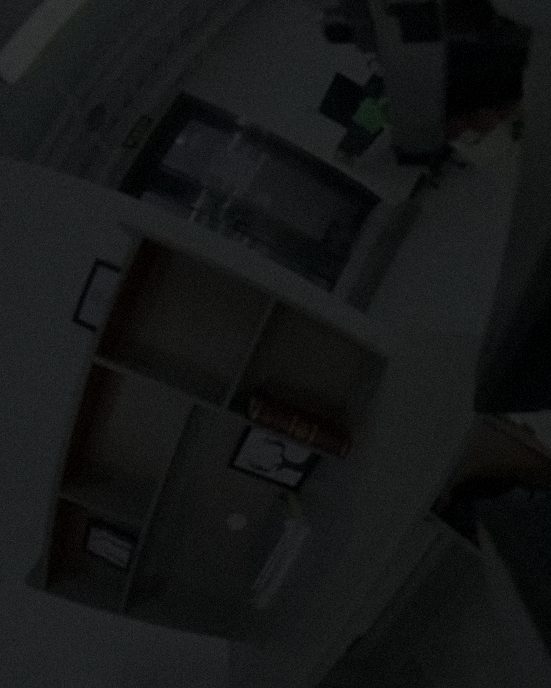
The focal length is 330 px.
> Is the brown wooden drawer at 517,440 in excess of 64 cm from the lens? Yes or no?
no
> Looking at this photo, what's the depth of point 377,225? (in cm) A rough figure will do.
approximately 374 cm
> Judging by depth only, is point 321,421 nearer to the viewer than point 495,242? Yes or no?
yes
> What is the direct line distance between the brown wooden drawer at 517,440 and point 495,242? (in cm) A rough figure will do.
approximately 217 cm
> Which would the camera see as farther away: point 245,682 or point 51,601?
point 51,601
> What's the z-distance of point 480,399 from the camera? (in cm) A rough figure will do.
approximately 9 cm
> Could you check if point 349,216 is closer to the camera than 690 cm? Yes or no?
yes
